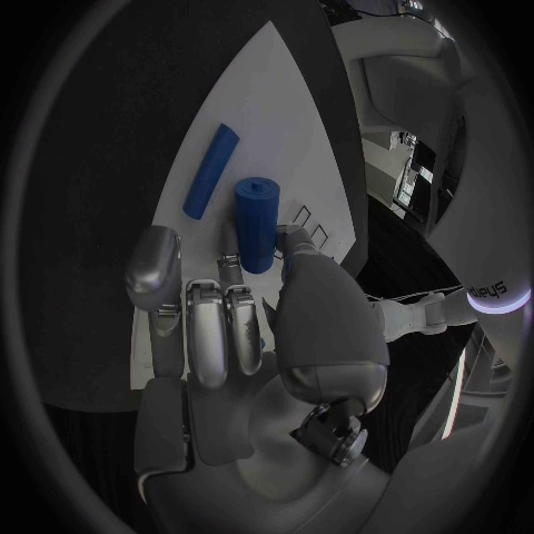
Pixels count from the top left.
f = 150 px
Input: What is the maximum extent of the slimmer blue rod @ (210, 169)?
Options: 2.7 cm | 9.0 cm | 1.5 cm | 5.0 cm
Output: 5.0 cm
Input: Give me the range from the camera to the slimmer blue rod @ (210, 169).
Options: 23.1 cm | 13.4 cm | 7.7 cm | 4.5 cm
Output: 7.7 cm
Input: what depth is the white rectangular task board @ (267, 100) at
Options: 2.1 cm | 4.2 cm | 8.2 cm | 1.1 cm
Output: 8.2 cm
